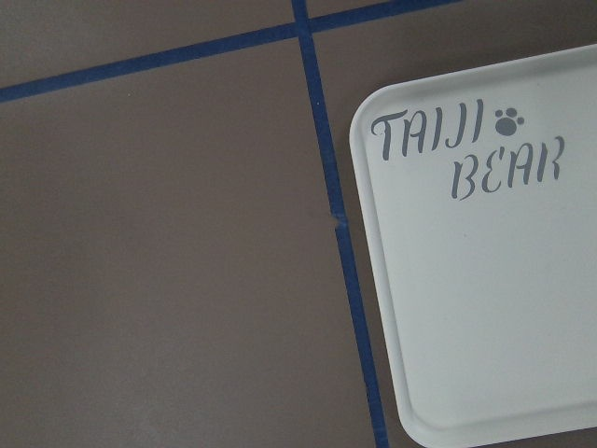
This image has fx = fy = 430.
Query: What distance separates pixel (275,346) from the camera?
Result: 32.8 cm
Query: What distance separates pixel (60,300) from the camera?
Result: 33.1 cm
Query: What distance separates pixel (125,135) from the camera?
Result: 31.3 cm
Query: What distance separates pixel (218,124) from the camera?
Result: 30.9 cm
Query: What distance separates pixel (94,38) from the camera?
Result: 30.5 cm
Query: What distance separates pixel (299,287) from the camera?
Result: 32.2 cm
